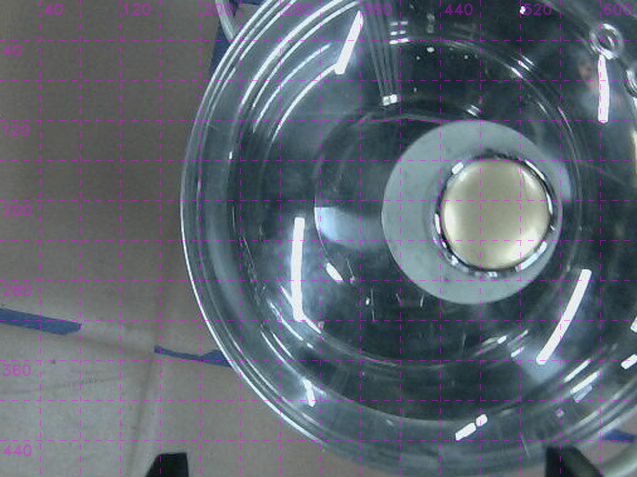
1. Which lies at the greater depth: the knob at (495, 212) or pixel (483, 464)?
pixel (483, 464)
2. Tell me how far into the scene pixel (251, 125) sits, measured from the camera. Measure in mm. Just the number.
273
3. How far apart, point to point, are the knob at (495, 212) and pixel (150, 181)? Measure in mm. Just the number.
257
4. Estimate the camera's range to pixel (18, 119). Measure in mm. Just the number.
383
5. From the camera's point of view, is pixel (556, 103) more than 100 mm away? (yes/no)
Yes.
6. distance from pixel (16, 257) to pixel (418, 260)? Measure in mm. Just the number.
293
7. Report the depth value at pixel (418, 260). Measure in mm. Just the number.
216
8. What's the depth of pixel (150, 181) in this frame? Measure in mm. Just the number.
387
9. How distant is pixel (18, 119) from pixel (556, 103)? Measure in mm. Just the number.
328
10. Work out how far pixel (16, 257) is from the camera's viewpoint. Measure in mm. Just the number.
388
